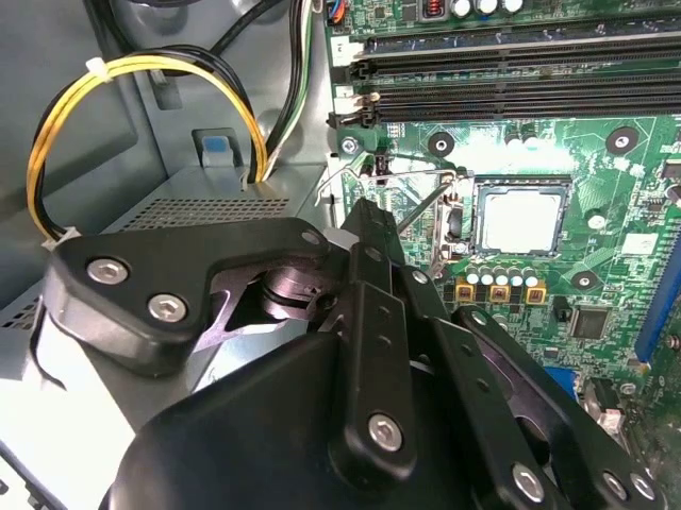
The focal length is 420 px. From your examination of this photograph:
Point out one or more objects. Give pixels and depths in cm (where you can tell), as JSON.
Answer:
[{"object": "thin wire lever", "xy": [428, 199]}, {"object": "cpu", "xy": [521, 218], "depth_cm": 20.2}]

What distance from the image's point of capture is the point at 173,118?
0.229 m

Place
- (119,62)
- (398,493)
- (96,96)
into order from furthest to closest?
(96,96), (119,62), (398,493)

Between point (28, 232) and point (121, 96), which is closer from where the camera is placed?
point (28, 232)

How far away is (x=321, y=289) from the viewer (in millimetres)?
114

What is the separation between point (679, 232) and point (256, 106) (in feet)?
0.698

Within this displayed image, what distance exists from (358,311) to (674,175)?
0.567 ft

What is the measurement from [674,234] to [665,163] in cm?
3.8

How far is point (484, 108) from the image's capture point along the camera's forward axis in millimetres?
178

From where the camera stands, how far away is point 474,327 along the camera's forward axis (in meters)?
0.115

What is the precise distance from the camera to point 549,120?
18.0cm

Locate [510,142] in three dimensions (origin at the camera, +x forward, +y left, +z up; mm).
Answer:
(189, -77, 50)

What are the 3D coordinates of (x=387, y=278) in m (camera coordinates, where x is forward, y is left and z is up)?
(0.117, -0.013, -0.007)

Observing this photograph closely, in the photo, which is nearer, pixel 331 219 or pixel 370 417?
pixel 370 417

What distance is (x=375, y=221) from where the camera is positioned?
15.0cm

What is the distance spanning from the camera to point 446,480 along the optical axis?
0.228ft

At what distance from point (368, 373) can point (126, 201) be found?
0.196 metres

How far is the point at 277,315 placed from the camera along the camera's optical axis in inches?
4.60
